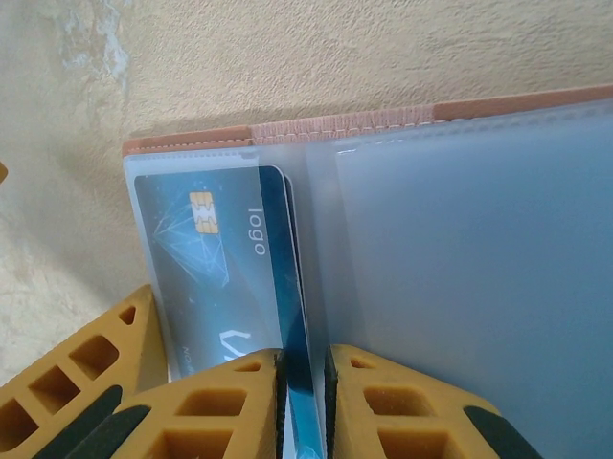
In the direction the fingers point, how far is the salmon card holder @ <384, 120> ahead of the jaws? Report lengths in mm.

10 mm.

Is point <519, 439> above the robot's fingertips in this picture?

No.

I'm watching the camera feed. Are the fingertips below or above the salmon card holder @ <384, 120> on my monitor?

In the photo, the fingertips are below the salmon card holder @ <384, 120>.

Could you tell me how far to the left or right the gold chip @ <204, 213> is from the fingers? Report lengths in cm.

Roughly 2.7 cm left for the gold chip @ <204, 213>.

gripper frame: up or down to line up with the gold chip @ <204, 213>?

For pointing at the gold chip @ <204, 213>, the required vertical shift in gripper coordinates is up.

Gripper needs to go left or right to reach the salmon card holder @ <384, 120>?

Pretty sure it's right.

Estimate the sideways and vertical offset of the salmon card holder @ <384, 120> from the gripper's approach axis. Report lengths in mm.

The alignment correction needed for the salmon card holder @ <384, 120> in the gripper's frame is 16 mm right and 57 mm up.

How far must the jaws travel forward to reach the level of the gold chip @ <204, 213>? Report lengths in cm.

2.2 cm or so.

